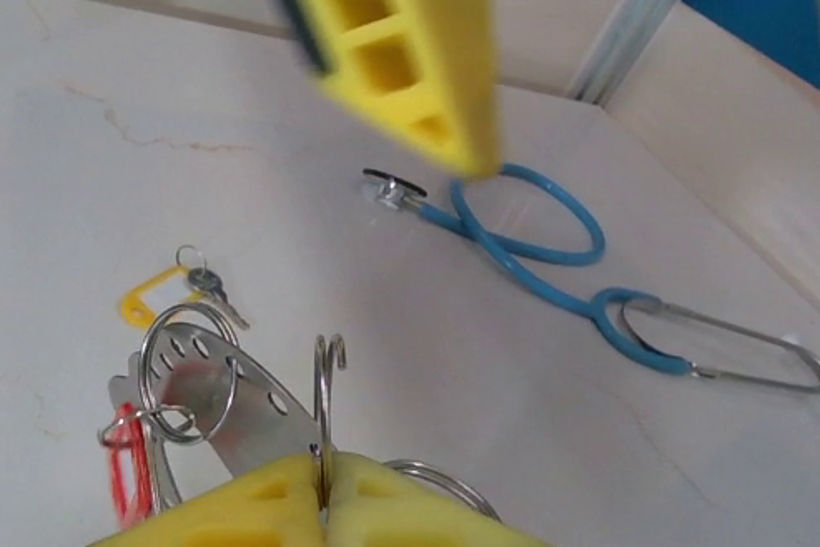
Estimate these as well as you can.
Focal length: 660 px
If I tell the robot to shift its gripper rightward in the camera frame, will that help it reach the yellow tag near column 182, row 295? no
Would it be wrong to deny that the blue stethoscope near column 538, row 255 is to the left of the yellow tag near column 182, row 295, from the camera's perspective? no
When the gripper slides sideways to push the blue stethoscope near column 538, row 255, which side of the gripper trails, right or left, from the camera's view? left
